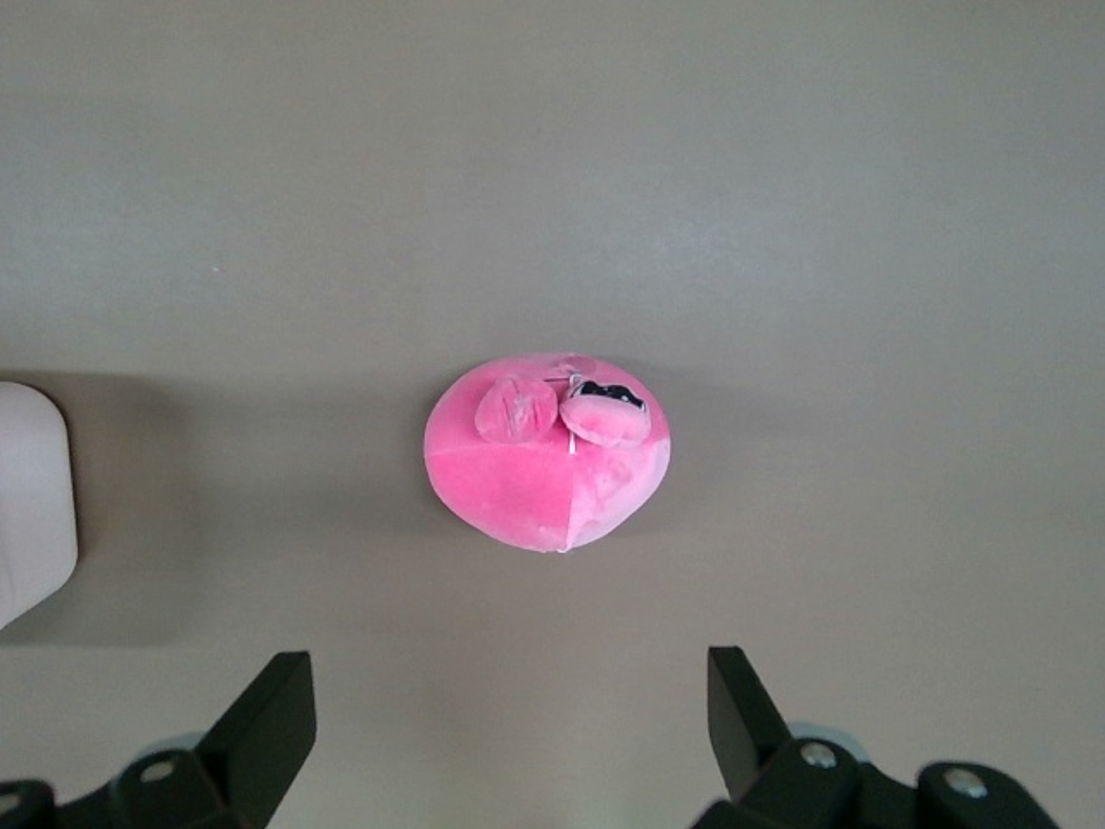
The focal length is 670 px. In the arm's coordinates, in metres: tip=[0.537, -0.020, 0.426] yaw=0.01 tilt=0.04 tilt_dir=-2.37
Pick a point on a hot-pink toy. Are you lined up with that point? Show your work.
Hot-pink toy: at (546, 448)
Where the gripper would land: (552, 433)
Error right in the image ≈ -0.005 m
Error up in the image ≈ -0.011 m
Image right, in the arm's axes = (cos(yaw), sin(yaw)) = (cos(0.01), sin(0.01)) = (1.000, 0.010)
Image up, in the arm's axes = (-sin(yaw), cos(yaw)) = (-0.010, 1.000)
Move = error right * image right + error up * image up = -0.005 * (1.000, 0.010) + (-0.011) * (-0.010, 1.000) = (-0.005, -0.011) m
Goal = tip + move = (0.537, -0.020) + (-0.005, -0.011) = (0.532, -0.031) m
Distance to move = sqrt((-0.005)^2 + (-0.011)^2) = 0.012 m
Lined up (within 0.02 m)? 0.012 < 0.02, so yes
